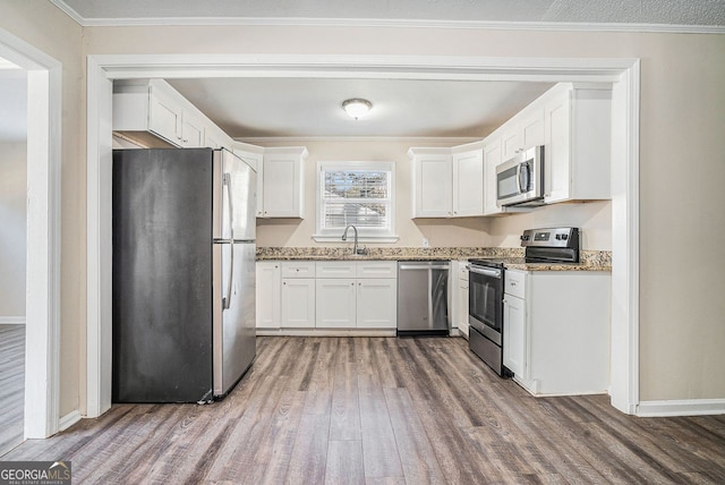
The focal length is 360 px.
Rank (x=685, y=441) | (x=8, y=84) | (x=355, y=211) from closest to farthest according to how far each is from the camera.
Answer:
(x=685, y=441), (x=8, y=84), (x=355, y=211)

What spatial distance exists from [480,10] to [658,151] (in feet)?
4.84

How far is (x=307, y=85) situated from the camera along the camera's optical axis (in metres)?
3.22

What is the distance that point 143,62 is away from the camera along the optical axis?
2248 mm

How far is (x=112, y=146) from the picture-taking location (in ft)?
8.46

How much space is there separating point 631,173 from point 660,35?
941mm

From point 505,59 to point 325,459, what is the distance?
2534 millimetres

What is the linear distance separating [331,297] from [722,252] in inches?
132

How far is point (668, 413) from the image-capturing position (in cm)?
234

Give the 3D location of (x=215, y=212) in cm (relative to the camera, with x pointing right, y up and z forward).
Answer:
(-101, 21, 248)

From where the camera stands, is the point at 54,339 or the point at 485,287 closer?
the point at 54,339

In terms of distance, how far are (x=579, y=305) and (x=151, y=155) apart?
10.5ft

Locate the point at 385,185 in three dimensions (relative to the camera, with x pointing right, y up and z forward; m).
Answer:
(0.32, 0.78, 4.90)

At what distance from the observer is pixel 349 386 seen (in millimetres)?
2768

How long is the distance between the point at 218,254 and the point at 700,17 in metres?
3.47

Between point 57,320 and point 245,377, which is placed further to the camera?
point 245,377

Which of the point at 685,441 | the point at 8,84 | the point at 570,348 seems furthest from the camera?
the point at 8,84

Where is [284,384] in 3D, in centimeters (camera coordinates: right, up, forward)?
(-60, -111, 281)

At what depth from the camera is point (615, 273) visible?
8.04ft

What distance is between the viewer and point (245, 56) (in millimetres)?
2229

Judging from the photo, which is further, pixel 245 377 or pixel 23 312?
pixel 23 312

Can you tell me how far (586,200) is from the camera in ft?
8.95

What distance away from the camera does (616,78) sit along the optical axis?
239 centimetres
